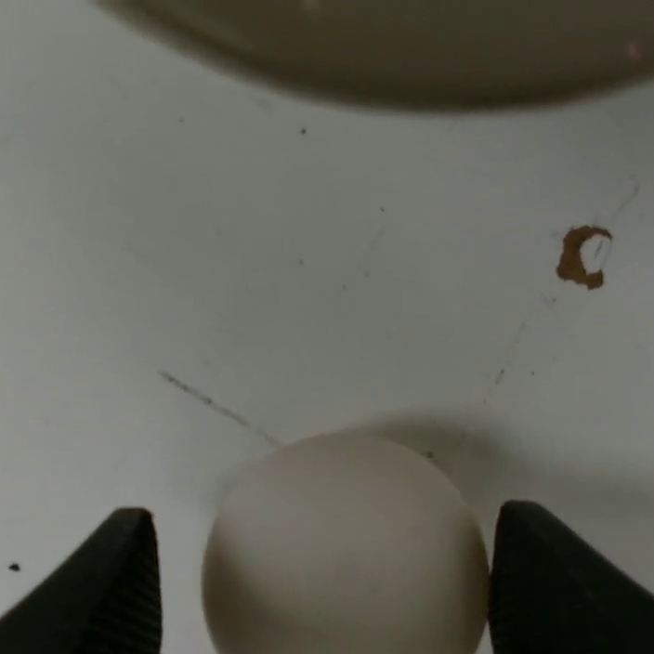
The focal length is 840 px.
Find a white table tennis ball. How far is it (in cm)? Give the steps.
Position in the image: (345, 560)
Edges: (206, 551), (484, 551)
Span in the image = 484 − 206 = 278 px
Physical span ≈ 3.8 cm
Distance = focal length × physical span / span in the image = 840 × 3.8 / 278 = 11.5 cm
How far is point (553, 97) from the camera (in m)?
0.133
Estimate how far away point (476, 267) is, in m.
0.136
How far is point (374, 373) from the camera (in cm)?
13.7
